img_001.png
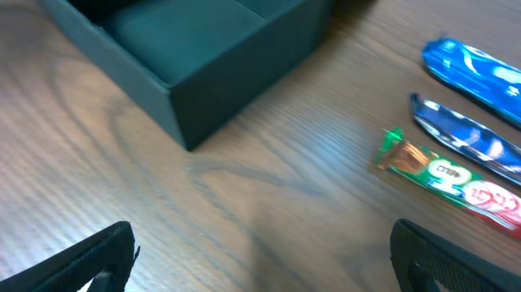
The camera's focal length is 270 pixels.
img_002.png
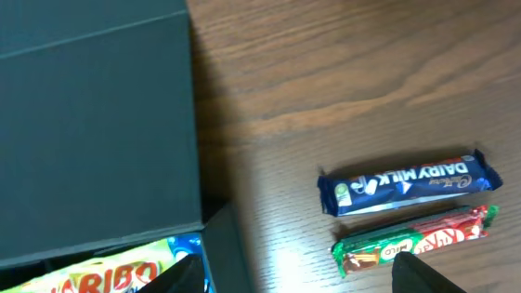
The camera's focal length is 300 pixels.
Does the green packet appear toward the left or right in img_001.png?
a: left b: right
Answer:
b
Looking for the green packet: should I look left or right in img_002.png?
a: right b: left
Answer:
a
